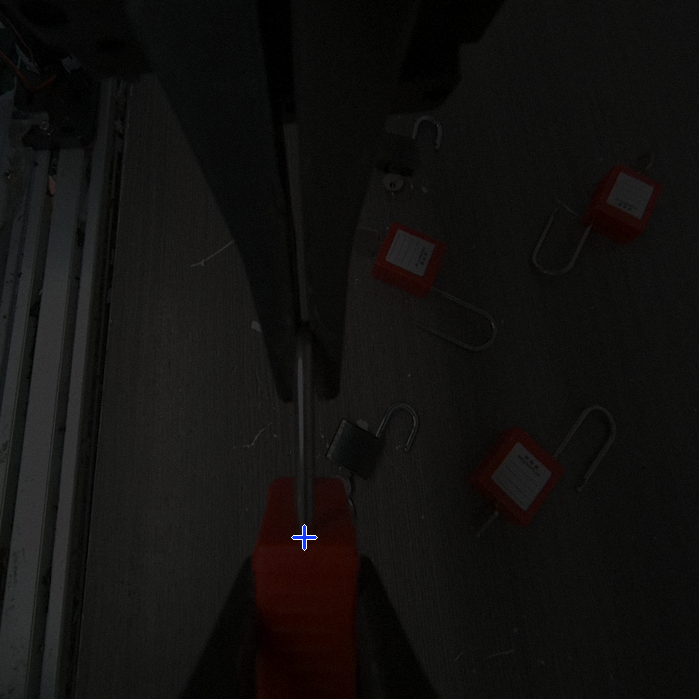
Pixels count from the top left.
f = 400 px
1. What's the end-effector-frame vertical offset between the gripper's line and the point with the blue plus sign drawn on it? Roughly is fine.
Up: 2 centimeters
